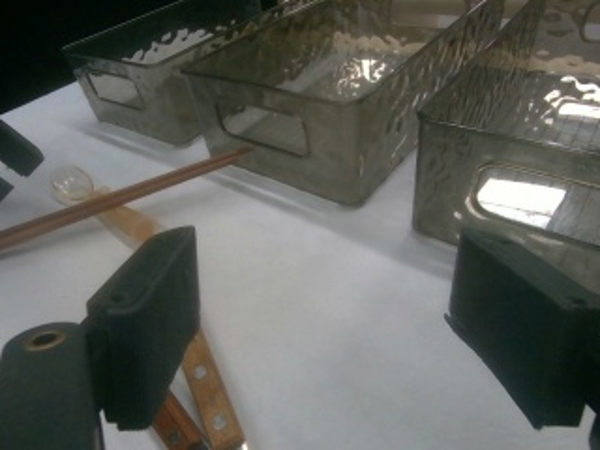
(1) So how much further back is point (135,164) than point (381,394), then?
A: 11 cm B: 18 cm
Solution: B
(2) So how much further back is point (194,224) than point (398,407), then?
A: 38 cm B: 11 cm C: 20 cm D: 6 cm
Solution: B
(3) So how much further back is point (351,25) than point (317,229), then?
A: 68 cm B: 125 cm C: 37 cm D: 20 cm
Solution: D
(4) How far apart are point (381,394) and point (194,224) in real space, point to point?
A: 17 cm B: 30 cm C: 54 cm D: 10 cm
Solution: A
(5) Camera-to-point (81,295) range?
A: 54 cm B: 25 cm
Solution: B
